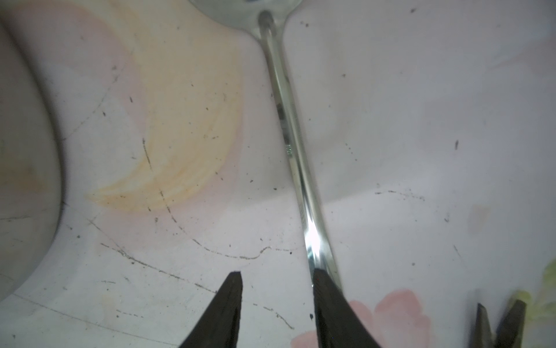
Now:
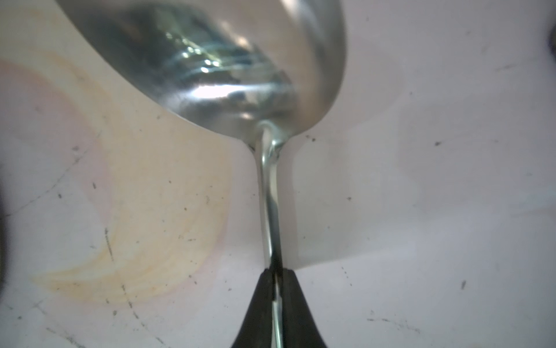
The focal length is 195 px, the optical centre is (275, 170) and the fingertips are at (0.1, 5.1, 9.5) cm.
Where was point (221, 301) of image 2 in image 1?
[245, 194]
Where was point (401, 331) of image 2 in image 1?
[407, 201]
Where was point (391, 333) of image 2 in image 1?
[398, 204]
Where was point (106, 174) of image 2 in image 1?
[140, 87]
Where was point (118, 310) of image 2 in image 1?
[159, 216]
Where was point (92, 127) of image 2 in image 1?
[126, 46]
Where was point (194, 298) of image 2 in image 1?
[221, 194]
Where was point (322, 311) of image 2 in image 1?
[334, 190]
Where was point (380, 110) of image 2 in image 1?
out of view
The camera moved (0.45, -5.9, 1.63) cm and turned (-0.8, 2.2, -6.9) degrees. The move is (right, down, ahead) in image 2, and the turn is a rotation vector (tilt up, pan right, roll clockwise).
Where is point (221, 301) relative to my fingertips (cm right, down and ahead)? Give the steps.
In image 1: (245, 194)
Lens distortion: small
Corrected for the turn = (245, 194) rotated by (0.8, -2.2, 6.9) degrees = (235, 187)
Shift in y = 187 − 301 = -114 px
Pixels from centre = 187 − 170 = 17 px
Depth = (focal length × move down − pixels from centre × move ahead) ÷ shift = (195 × (-5.9) − 17 × 1.63) ÷ (-114) = (-1150.5 − 27.71) ÷ (-114) = -1178.21 ÷ (-114) = 10.3 cm
Right of the camera ≈ -2.9 cm
Down from the camera ≈ 6.4 cm
Offset = (right, down, depth) − fingertips = (-2.9, 6.4, 10.3) − (0.1, 5.1, 9.5) = (-3.0, 1.3, 0.8) cm
Would the fingertips close on that exact spot? maybe
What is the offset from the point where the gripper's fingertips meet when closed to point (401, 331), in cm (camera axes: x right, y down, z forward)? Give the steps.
In image 1: (407, 201)
Lens distortion: small
Corrected for the turn = (407, 201) rotated by (0.8, -2.2, 6.9) degrees = (392, 212)
Shift in y = 212 − 331 = -119 px
Pixels from centre = 212 − 170 = 42 px
Depth = (focal length × move down − pixels from centre × move ahead) ÷ shift = (195 × (-5.9) − 42 × 1.63) ÷ (-119) = (-1150.5 − 68.46) ÷ (-119) = -1218.96 ÷ (-119) = 10.2 cm
Right of the camera ≈ 6.6 cm
Down from the camera ≈ 7.9 cm
Offset = (right, down, depth) − fingertips = (6.6, 7.9, 10.2) − (0.1, 5.1, 9.5) = (6.5, 2.8, 0.7) cm
Would the fingertips close on that exact spot? no
